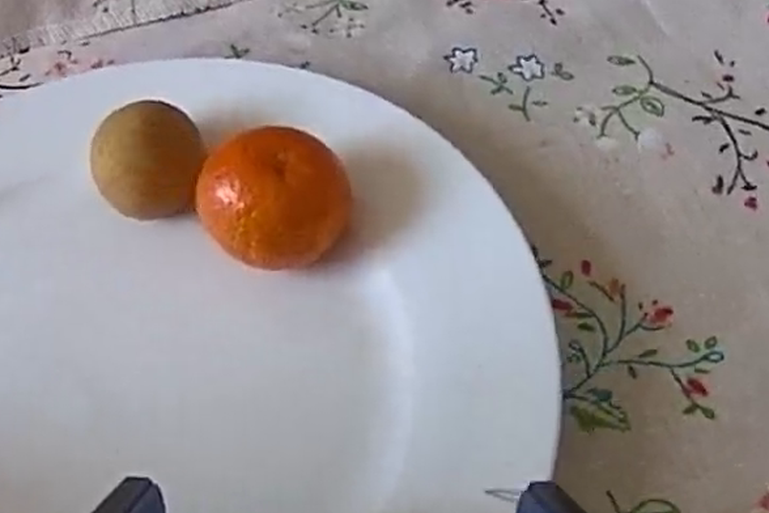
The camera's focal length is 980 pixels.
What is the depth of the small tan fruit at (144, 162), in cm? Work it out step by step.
Actual size ≈ 2.9 cm
Edges: (129, 218), (161, 100)
Size in the image = sqrt((161 - 129)^2 + (218 - 100)^2) = 122 px
Distance = focal length * actual size / size in the image = 980 * 2.9 / 122 = 23.3 cm
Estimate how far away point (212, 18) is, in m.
0.299
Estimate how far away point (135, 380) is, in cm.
21.3
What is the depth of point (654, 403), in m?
0.198
